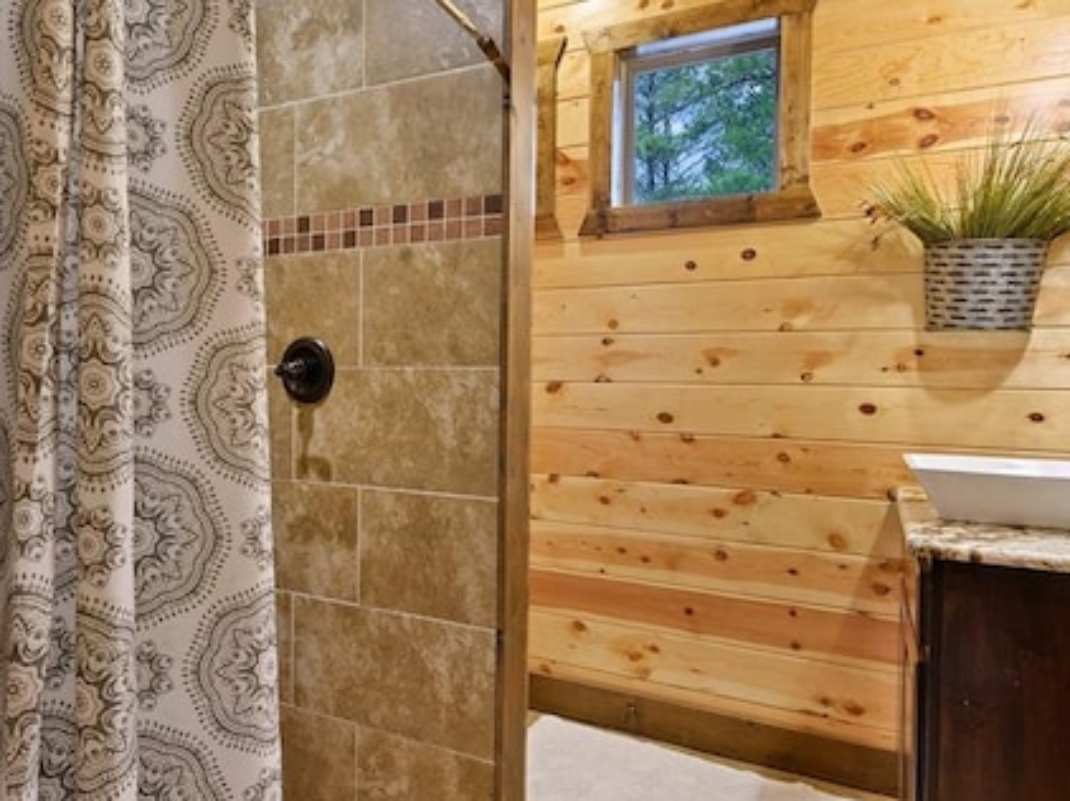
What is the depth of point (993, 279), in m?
1.852
